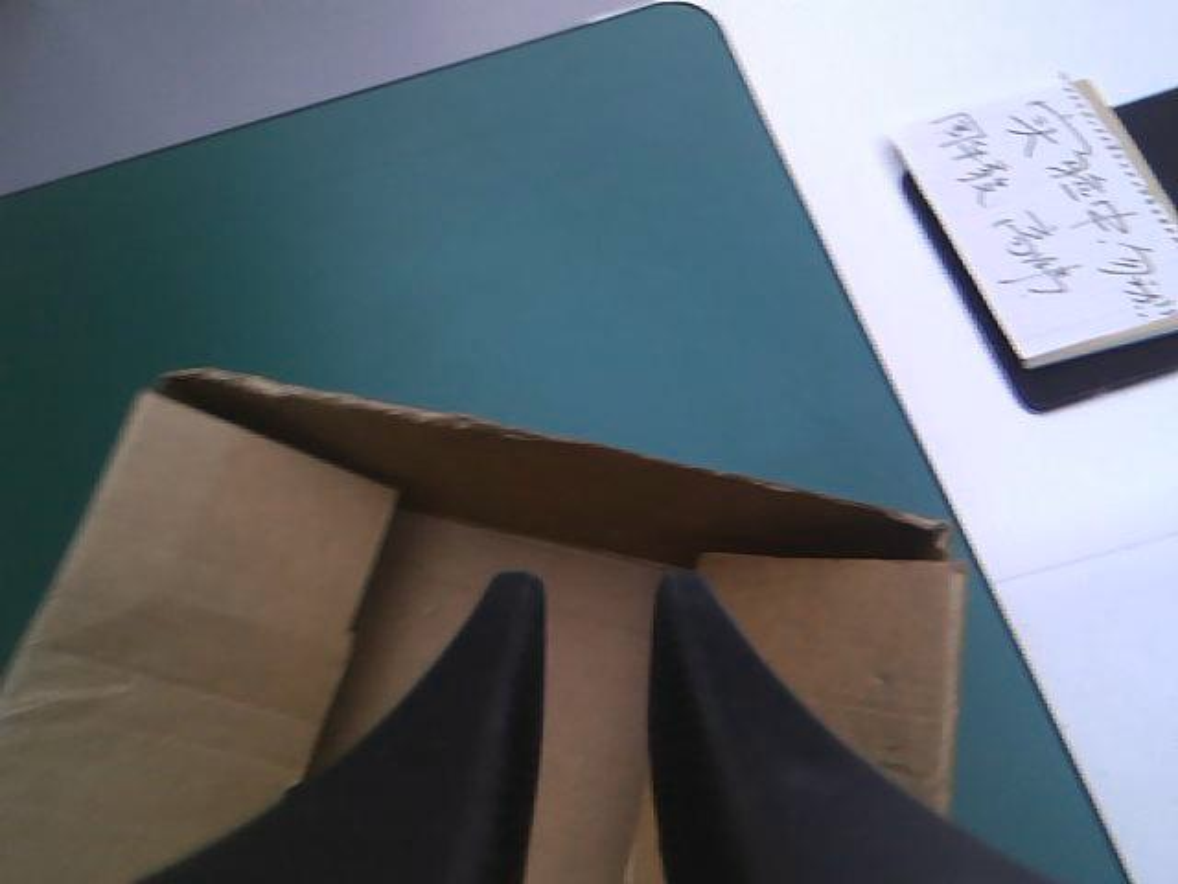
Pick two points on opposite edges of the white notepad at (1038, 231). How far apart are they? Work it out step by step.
Physical span ≈ 10.5 cm
Edge pixels: (968, 273), (1147, 166)
Apparent span = √((1147 − 968)² + (273 − 166)²) = 209 px
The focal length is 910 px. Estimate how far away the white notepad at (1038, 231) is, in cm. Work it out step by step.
Distance = focal length × physical span ÷ apparent span = 910 × 10.5 ÷ 209 = 45.7 cm
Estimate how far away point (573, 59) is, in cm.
52.9
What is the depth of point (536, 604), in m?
0.107
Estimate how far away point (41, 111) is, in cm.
57.8
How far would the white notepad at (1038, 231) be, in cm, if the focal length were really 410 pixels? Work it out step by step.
Distance = focal length × physical span ÷ apparent span = 410 × 10.5 ÷ 209 = 20.6 cm
